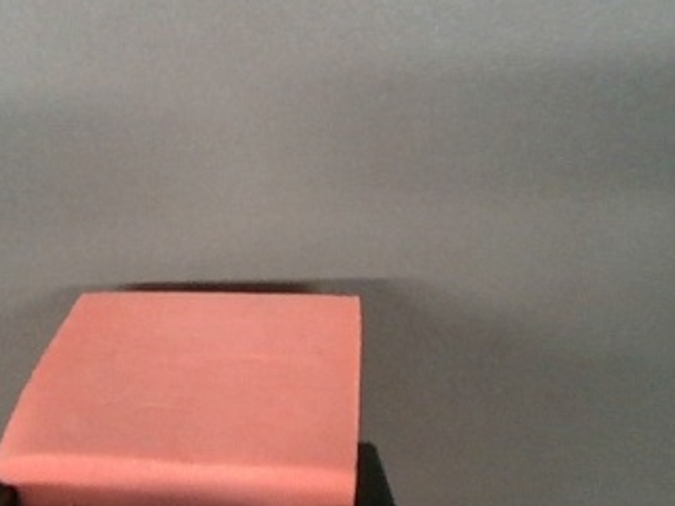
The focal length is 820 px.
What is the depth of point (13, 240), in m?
0.19
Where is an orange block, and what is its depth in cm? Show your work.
Location: (176, 452)
Edge pixels: (20, 493), (352, 493)
Apparent size = 352 - 20 = 332 px
Real size ≈ 5.4 cm
Distance from the camera = focal length · real size / apparent size = 820 · 5.4 / 332 = 13.3 cm
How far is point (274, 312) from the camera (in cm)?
17.7
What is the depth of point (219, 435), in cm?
13.8
